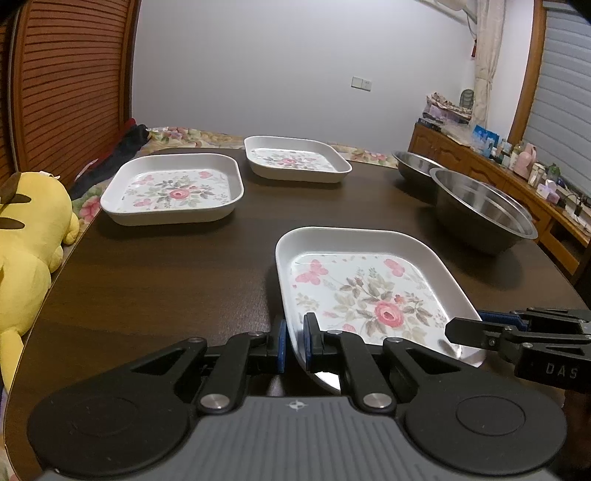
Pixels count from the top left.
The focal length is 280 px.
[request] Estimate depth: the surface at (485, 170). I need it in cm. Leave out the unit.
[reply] 140.2
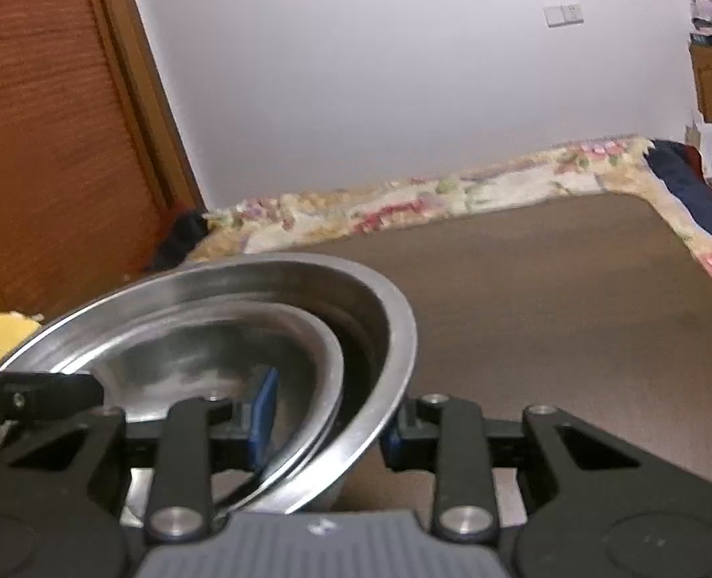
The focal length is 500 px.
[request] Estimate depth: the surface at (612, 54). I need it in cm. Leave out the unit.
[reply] 177.6
